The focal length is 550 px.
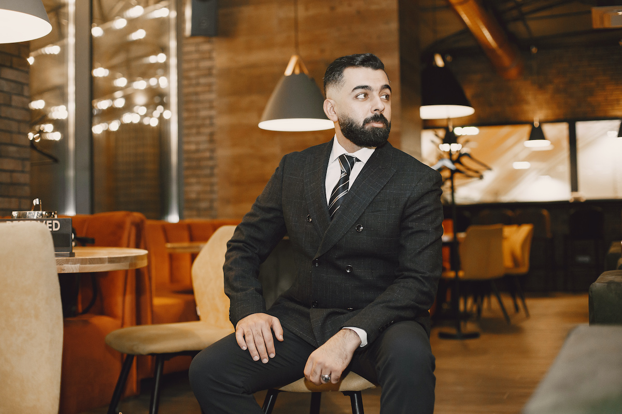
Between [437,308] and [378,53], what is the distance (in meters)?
2.53

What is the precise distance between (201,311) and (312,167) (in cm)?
95

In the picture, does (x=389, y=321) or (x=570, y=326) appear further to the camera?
(x=570, y=326)

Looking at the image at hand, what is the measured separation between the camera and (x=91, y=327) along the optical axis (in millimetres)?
2744

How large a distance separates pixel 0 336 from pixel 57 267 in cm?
65

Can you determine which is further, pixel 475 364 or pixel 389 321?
pixel 475 364

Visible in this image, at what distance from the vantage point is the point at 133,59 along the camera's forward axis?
5.73m

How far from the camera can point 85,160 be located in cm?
491

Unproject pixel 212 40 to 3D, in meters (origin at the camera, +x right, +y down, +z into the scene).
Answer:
(-1.06, -1.79, 5.94)

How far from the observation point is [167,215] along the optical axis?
246 inches

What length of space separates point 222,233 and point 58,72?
132 inches

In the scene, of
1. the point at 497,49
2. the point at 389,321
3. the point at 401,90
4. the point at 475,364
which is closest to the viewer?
the point at 389,321

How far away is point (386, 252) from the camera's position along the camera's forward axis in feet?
5.14

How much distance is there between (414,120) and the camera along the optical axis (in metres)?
5.31

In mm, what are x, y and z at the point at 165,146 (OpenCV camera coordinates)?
(-1639, -681, 6246)

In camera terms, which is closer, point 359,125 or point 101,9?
point 359,125

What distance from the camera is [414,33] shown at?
5605 millimetres

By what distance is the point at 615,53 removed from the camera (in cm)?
959

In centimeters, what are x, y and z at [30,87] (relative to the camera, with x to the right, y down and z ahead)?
(-216, -92, 425)

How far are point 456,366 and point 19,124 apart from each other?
340 centimetres

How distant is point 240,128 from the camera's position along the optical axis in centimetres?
579

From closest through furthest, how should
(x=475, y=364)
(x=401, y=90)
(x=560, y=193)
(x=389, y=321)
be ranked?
(x=389, y=321), (x=475, y=364), (x=401, y=90), (x=560, y=193)

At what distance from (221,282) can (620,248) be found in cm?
335
